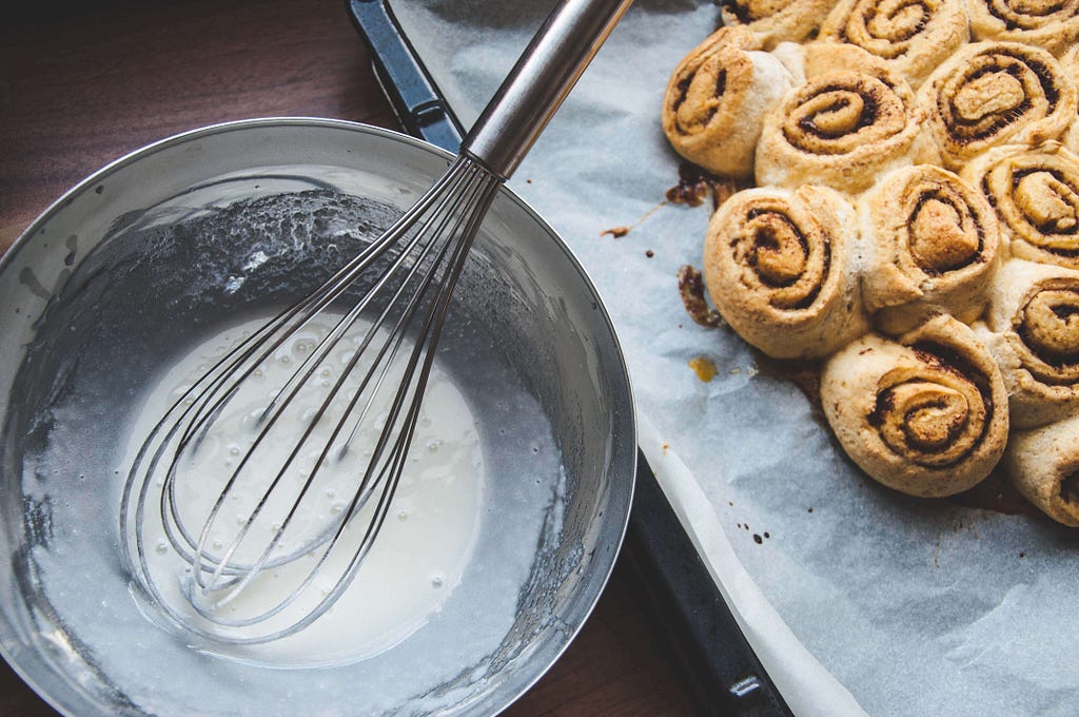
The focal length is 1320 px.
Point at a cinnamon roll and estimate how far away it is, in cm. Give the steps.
Position in the image: (919, 408)
Opposite edges: (824, 369), (1005, 443)
Size in pixels = sqrt((1005 - 824)**2 + (443 - 369)**2) = 196 px
True size ~ 5.9 cm
Distance from the camera = focal length * true size / size in pixels = 1320 * 5.9 / 196 = 39.7 cm
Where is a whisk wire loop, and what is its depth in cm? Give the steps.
Position in the image: (206, 404)
Opposite edges: (171, 616), (482, 167)
Size in pixels = sqrt((482 - 171)**2 + (616 - 167)**2) = 546 px
True size ~ 15.1 cm
Distance from the camera = focal length * true size / size in pixels = 1320 * 15.1 / 546 = 36.5 cm
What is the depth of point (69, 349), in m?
0.37
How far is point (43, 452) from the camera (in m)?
0.36
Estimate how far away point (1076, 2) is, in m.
0.44
